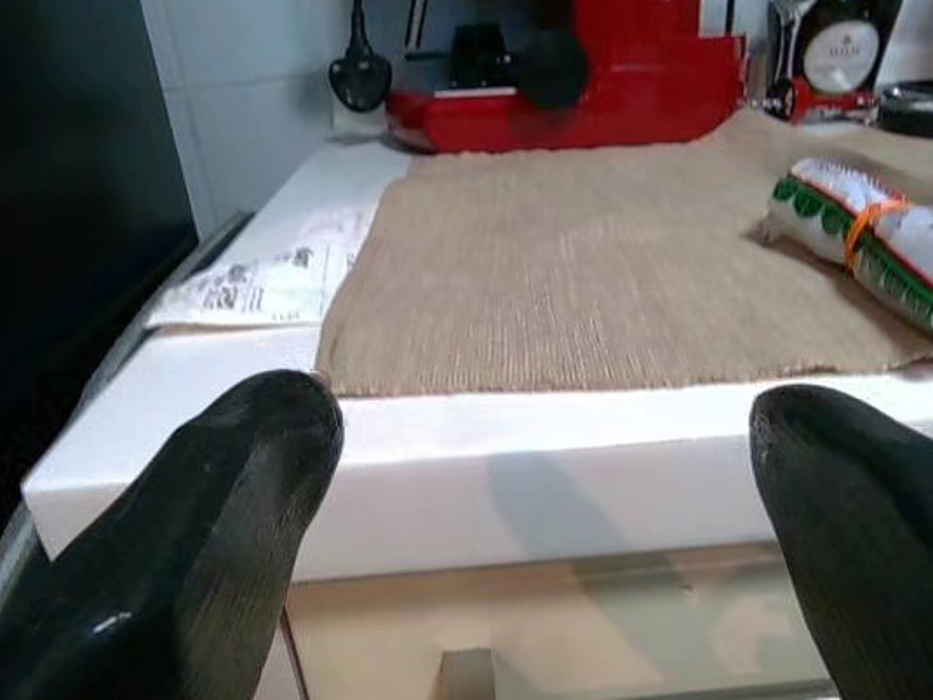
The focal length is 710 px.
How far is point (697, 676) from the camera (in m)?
0.22
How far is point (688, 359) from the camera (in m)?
0.20
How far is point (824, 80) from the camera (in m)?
0.57
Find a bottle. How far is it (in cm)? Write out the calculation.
Location: (846, 28)
Endpoints: (817, 0), (893, 25)
Size in the image = sqrt((893 - 817)^2 + (25 - 0)^2) = 80 px
Real size: about 6.4 cm
Distance from the camera = focal length * real size / size in the image = 710 * 6.4 / 80 = 56.8 cm
